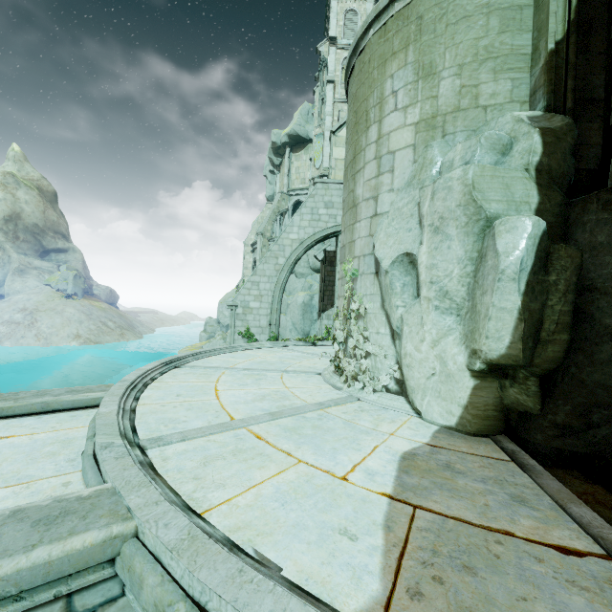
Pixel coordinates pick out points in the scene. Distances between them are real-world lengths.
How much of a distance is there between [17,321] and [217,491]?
2099 inches

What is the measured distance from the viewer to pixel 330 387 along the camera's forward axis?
6586mm

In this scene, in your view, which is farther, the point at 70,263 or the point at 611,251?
the point at 70,263

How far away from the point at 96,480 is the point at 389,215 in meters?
5.64

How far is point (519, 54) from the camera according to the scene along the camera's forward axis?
4871 millimetres

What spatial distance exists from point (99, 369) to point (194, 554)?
154 ft

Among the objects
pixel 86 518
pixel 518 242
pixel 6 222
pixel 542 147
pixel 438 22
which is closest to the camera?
pixel 86 518

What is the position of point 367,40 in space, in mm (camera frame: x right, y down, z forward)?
(1320, -5681, 6551)

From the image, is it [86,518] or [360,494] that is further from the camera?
[360,494]

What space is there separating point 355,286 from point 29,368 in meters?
45.9

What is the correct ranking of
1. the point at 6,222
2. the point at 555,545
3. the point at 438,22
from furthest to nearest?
1. the point at 6,222
2. the point at 438,22
3. the point at 555,545

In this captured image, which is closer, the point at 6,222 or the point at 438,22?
the point at 438,22

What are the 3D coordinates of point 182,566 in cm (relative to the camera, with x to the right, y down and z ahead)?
(-71, 150, 176)

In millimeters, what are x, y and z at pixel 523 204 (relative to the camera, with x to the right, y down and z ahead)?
(2866, -1342, 4031)

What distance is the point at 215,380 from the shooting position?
674 cm

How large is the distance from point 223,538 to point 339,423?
8.82 feet

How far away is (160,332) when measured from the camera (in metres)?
68.0

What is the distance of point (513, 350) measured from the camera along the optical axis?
12.1ft

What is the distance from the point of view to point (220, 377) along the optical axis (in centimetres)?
702

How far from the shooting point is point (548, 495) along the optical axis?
2947 millimetres

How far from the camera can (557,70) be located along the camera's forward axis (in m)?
4.45

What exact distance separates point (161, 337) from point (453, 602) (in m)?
65.3

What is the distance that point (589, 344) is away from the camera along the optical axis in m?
3.80
